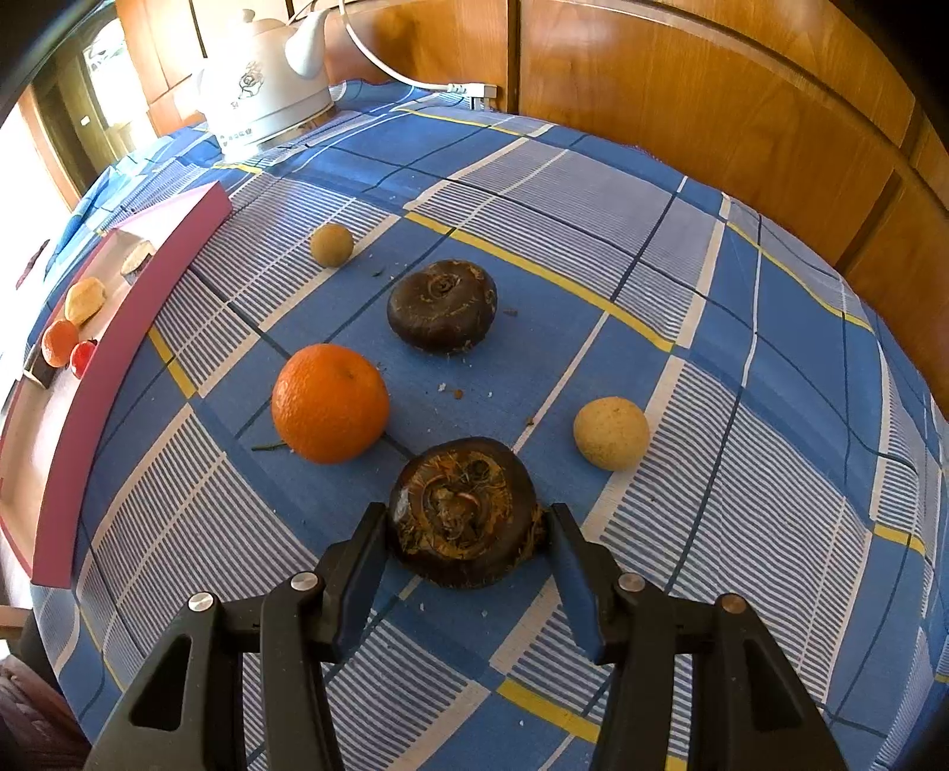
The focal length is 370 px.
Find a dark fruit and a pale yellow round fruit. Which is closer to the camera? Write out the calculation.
Dark fruit: pixel (443, 306), depth ≈ 13.4 cm
Pale yellow round fruit: pixel (331, 242), depth ≈ 16.2 cm
Compare the depths: 13.4 < 16.2
Closer to the camera: dark fruit
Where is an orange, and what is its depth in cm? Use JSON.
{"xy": [331, 397], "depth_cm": 10.6}
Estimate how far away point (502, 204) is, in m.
0.194
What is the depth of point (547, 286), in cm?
16.5
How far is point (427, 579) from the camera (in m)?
0.104
